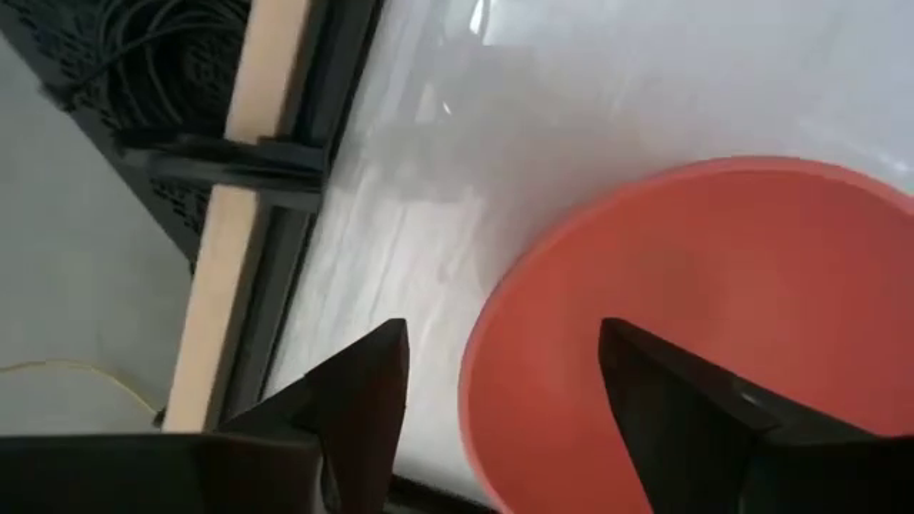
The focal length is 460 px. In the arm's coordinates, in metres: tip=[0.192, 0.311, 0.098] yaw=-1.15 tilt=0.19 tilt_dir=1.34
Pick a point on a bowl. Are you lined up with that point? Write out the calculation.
Bowl: pixel (800, 314)
Going straight down, the gripper lands at: (518, 259)
Offset right in the picture ≈ 0.110 m
Offset up in the picture ≈ -0.019 m
Picture right, in the arm's axes = (cos(yaw), sin(yaw)) = (cos(-1.15), sin(-1.15)) = (0.408, -0.913)
Picture up, in the arm's axes = (-sin(yaw), cos(yaw)) = (0.913, 0.408)
Move = offset right * picture right + offset up * picture up = 0.110 * (0.408, -0.913) + (-0.019) * (0.913, 0.408) = (0.028, -0.108) m
Goal = tip + move = (0.192, 0.311) + (0.028, -0.108) = (0.220, 0.203) m
Length of the move = sqrt(0.028^2 + (-0.108)^2) = 0.112 m
Lined up (within 0.02 m)? 0.112 >= 0.02, so no
